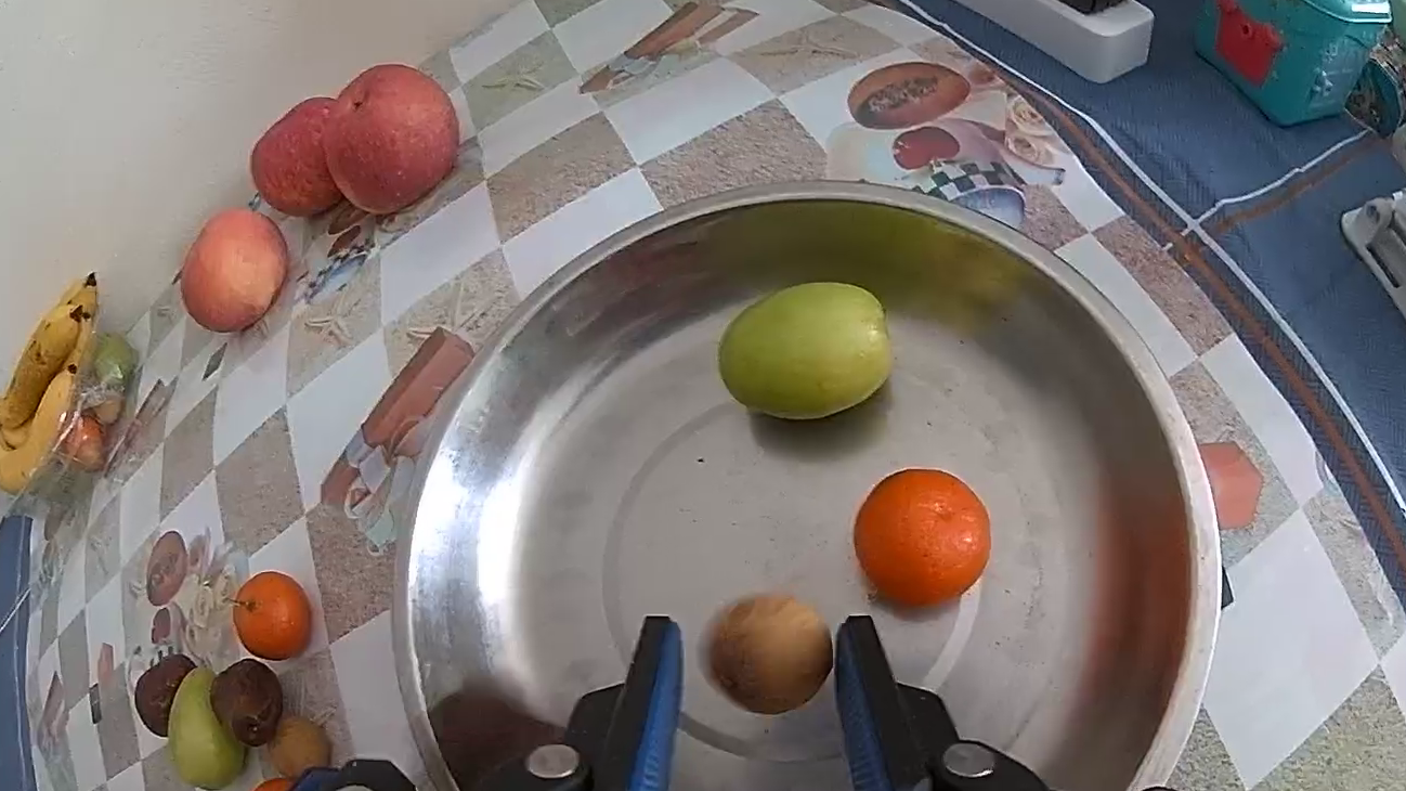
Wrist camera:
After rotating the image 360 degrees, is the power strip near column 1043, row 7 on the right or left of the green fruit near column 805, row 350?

right

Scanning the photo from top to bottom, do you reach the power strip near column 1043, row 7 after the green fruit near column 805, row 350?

no

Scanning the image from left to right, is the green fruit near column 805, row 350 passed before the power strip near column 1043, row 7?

yes

